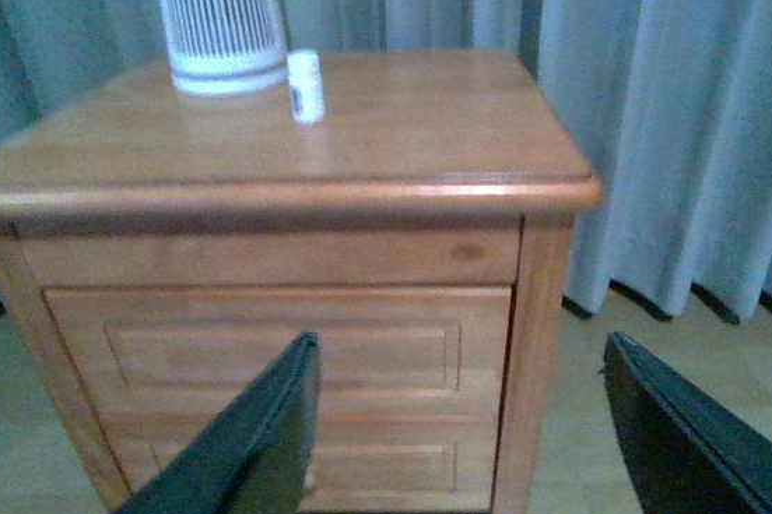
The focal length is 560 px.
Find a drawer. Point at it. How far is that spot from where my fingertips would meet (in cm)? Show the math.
Where the fingertips would meet: pixel (456, 352), depth ≈ 10.0 cm
Drawer: pixel (404, 349), depth ≈ 47.8 cm
Forward = object depth − fingertip depth = 47.8 − 10.0 = 37.8 cm
Right of the fingertips ≈ -1.5 cm
Down from the fingertips ≈ 8.3 cm
Distance = √(forward² + right² + down²) = √(37.8² + (-1.5)² + 8.3²) = 38.7 cm
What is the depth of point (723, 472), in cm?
6.8
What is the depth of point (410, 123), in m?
0.504
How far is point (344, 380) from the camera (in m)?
0.498
